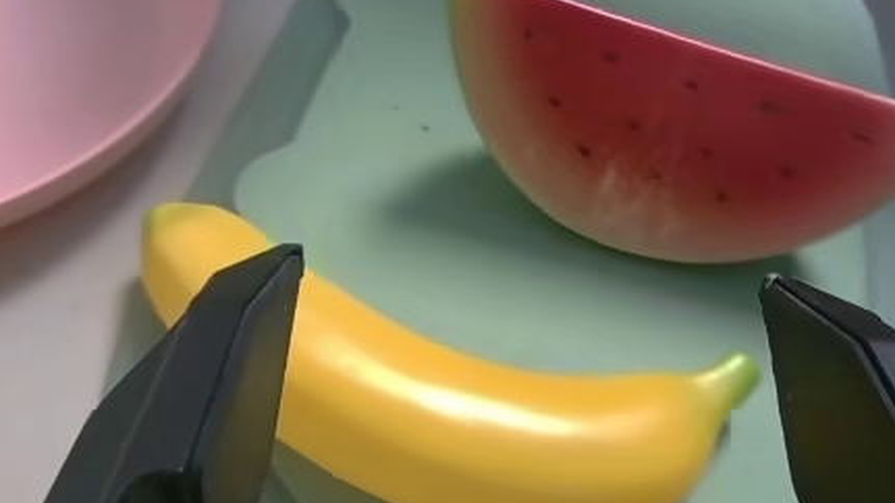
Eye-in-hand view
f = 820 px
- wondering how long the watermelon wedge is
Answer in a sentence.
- Tip to tip, the watermelon wedge measures about 11.1 cm.
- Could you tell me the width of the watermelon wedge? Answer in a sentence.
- Width-wise, the watermelon wedge comes in at 6.0 cm.
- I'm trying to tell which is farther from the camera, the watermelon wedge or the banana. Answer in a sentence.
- Comparing the banana and the watermelon wedge, the more distant object is the watermelon wedge.
